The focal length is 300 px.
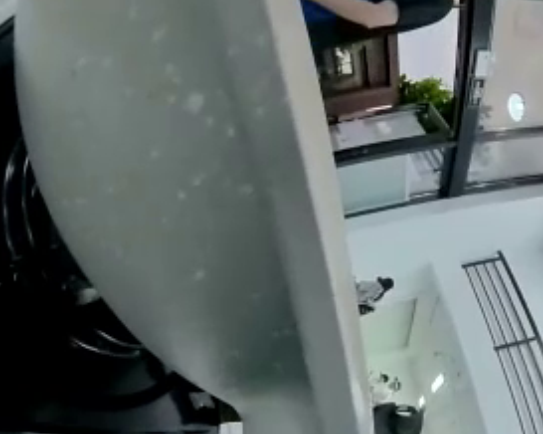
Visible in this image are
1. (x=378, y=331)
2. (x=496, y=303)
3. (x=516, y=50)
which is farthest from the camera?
(x=378, y=331)

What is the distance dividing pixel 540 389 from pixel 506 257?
1971 mm

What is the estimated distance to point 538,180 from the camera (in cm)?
302.4

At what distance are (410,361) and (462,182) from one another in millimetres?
4097

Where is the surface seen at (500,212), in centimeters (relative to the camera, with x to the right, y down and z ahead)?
(278.3, -20.2, 310.6)

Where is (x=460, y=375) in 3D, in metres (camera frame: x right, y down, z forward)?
(2.425, 1.972, 2.995)

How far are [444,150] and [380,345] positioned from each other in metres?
4.430

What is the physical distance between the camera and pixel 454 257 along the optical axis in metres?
3.724

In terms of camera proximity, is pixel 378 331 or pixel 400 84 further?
pixel 378 331

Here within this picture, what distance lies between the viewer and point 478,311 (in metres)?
3.209

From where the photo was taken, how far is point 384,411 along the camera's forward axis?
3.001 feet

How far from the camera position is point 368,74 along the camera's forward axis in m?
2.724

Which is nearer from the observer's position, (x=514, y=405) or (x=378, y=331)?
(x=514, y=405)

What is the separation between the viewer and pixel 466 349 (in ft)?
9.684

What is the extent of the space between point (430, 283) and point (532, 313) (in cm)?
156.2

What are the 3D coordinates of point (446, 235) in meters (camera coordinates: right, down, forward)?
(2.216, 0.160, 3.445)

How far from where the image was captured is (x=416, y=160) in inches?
123.60

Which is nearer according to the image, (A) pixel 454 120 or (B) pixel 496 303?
(A) pixel 454 120

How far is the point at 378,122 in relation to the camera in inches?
126.05

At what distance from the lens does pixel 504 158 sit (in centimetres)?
296.5

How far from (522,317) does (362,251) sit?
2.366 metres

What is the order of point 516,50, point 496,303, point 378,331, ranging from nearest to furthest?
point 516,50 → point 496,303 → point 378,331

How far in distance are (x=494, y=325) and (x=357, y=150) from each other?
111.11 inches
